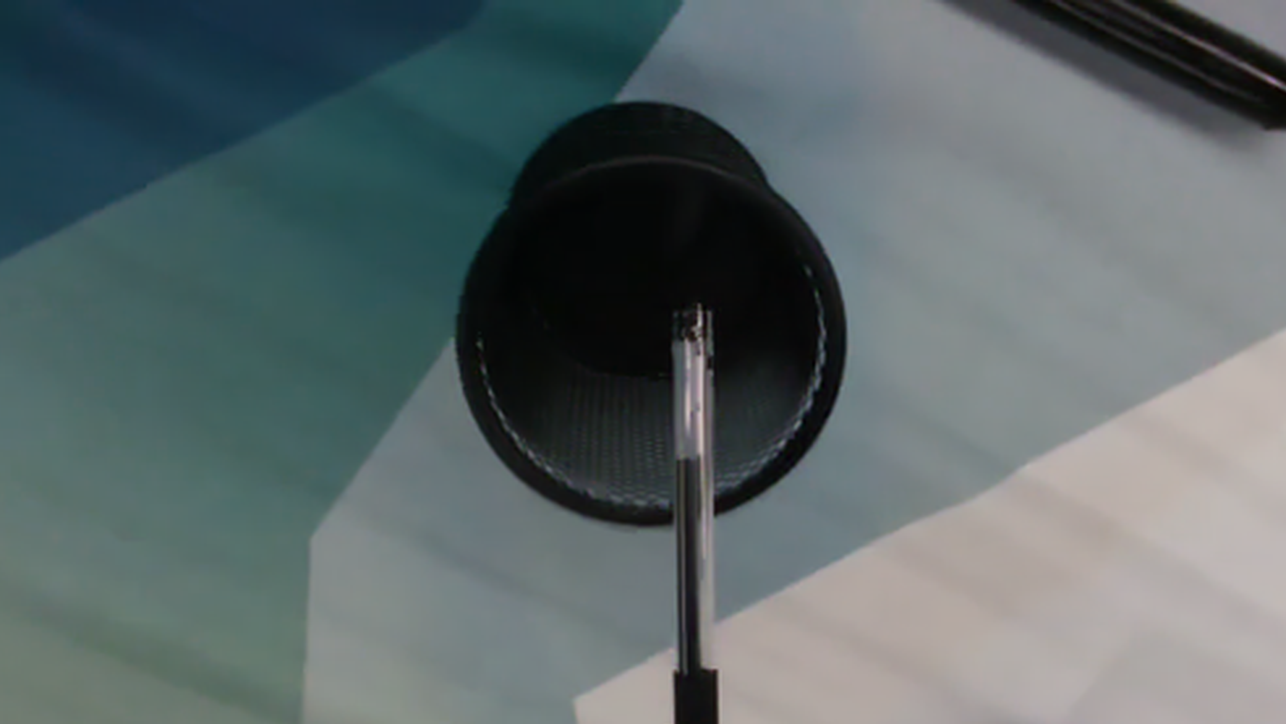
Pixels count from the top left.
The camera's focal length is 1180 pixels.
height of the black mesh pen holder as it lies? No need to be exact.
10cm.

